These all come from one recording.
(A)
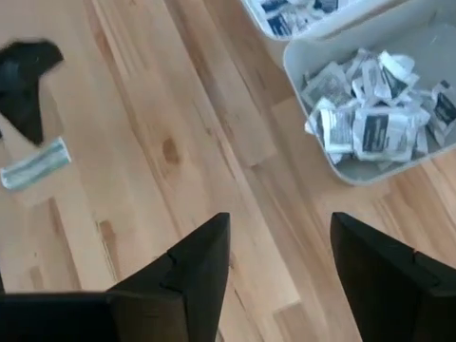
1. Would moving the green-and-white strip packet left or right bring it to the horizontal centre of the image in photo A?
right
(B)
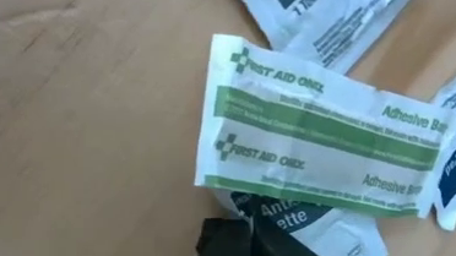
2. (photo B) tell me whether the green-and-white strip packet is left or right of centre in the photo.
right
